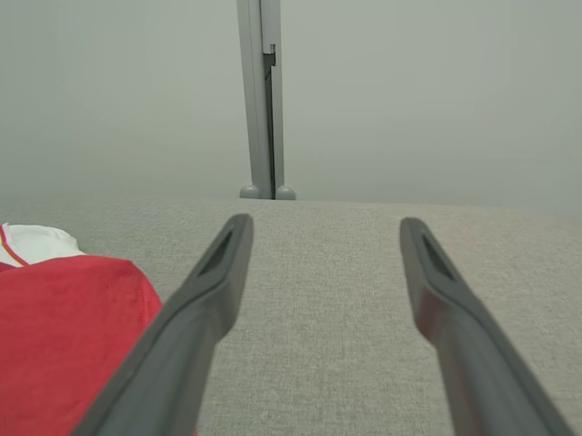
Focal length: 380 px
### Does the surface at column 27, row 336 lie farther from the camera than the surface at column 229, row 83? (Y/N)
N.

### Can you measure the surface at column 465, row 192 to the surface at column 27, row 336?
26.4 inches.

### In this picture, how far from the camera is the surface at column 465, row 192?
26.6 inches.

